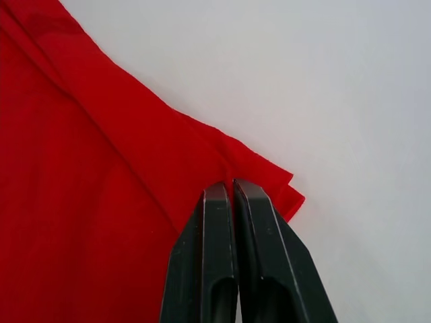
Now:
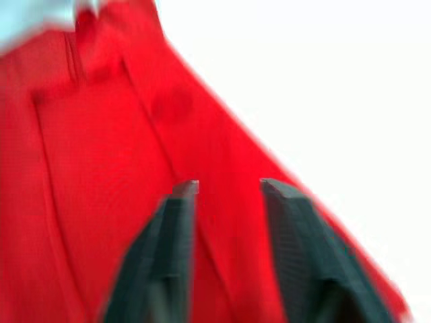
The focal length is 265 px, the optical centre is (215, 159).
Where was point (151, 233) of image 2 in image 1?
on the gripper
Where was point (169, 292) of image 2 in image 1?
on the gripper
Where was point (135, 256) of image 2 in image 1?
on the gripper
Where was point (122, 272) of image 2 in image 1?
on the gripper
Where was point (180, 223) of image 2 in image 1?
on the gripper
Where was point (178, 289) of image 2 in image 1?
on the gripper
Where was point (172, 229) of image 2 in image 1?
on the gripper
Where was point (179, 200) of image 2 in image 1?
on the gripper
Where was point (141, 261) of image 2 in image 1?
on the gripper
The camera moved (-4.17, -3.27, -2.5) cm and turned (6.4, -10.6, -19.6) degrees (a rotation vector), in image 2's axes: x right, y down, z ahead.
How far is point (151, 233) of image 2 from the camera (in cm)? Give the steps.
Same point in image 1: it moves with the camera, so can't triangulate
Estimated depth ≈ 6.9 cm
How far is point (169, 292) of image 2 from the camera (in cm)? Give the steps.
Same point in image 1: it moves with the camera, so can't triangulate
Estimated depth ≈ 6.1 cm
